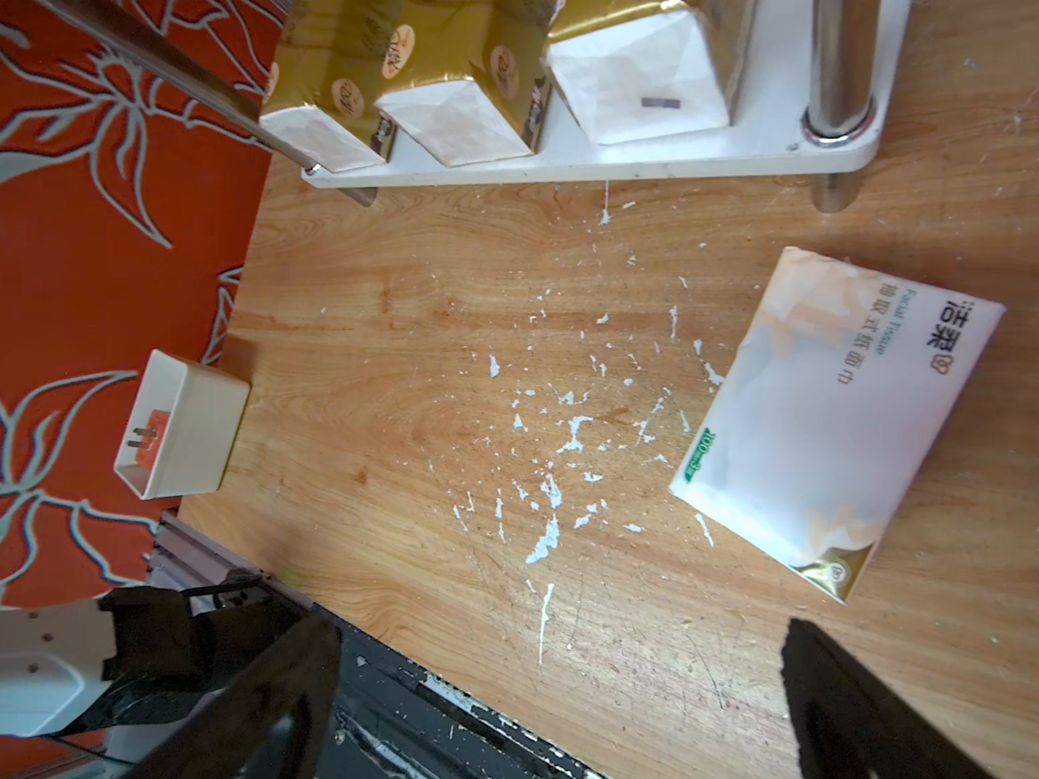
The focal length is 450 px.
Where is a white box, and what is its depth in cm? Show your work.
Position in the image: (201, 397)
Edge pixels: (129, 417), (229, 450)
Span in pixels = sqrt((229 - 129)^2 + (450 - 417)^2) = 105 px
Real span ≈ 12.2 cm
Depth = focal length * real span / span in pixels = 450 * 12.2 / 105 = 52.3 cm
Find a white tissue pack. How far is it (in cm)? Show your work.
Position in the image: (862, 344)
Edge pixels: (752, 542), (896, 277)
Span in pixels = sqrt((896 - 752)^2 + (542 - 277)^2) = 302 px
Real span ≈ 13.0 cm
Depth = focal length * real span / span in pixels = 450 * 13.0 / 302 = 19.4 cm
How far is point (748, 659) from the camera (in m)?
0.248
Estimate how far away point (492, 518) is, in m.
0.349
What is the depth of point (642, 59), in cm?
21.5
